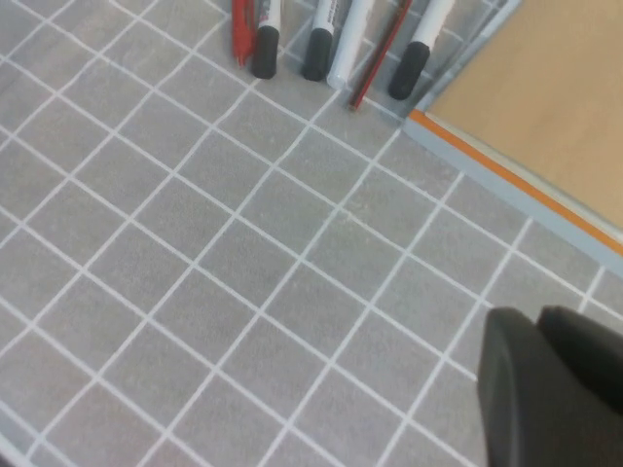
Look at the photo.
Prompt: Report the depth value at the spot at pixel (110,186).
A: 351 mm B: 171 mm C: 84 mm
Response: A

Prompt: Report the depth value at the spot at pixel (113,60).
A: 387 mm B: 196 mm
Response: A

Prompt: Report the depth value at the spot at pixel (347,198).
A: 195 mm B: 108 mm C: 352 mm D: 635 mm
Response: C

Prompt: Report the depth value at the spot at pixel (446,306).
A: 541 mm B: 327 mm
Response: B

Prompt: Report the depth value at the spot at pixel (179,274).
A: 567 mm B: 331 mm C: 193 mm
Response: B

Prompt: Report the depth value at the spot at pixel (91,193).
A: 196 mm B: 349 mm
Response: B

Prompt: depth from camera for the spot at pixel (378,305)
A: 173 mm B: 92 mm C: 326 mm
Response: C

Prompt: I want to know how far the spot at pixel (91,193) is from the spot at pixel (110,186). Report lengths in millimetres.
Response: 11 mm

